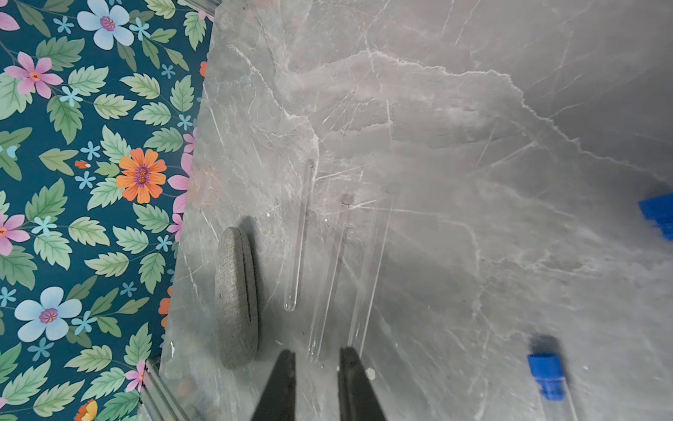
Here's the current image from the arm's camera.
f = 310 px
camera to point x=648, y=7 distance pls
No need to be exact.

0.18 m

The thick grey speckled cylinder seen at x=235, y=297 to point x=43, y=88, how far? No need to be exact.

0.50 m

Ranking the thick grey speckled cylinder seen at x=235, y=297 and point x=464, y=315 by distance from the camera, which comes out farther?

the thick grey speckled cylinder seen at x=235, y=297

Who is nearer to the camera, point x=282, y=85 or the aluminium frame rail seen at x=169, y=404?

point x=282, y=85

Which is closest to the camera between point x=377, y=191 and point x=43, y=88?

point x=377, y=191

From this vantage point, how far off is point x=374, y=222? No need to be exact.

0.29 m

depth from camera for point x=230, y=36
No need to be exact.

0.56 m

